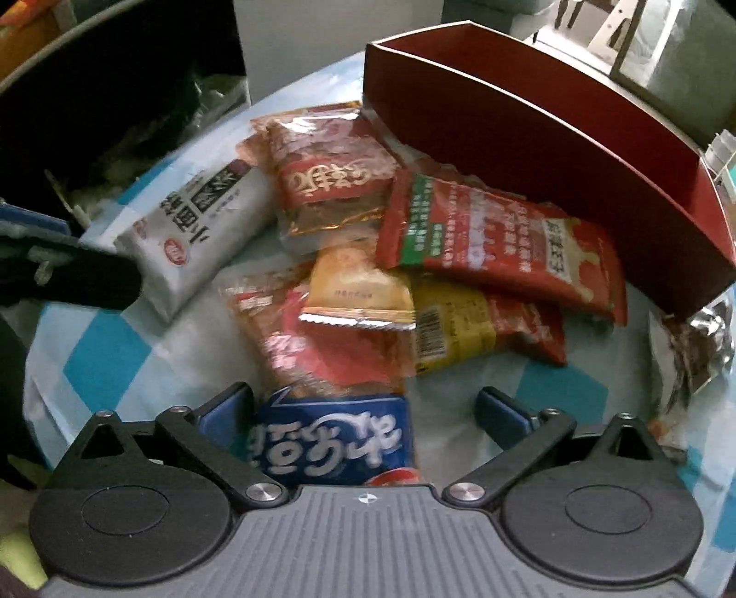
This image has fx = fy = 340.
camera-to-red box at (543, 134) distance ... 0.158 m
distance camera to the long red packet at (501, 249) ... 0.148 m
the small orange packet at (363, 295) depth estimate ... 0.140 m
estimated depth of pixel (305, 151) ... 0.170 m
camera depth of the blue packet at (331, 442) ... 0.113 m
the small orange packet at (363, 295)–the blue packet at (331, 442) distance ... 0.059 m
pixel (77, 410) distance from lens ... 0.138 m
